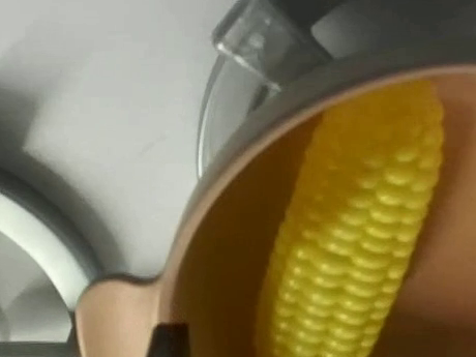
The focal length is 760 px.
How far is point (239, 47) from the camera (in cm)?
18.3
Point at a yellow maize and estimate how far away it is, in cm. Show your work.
Location: (368, 176)
Opposite edges: (284, 216), (409, 258)
Span in the image = sqrt((409 - 284)^2 + (258 - 216)^2) = 132 px
Physical span ≈ 3.0 cm
Depth = focal length * physical span / span in the image = 760 * 3.0 / 132 = 17.3 cm
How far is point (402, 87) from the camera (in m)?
0.155
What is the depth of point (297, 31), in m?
0.181
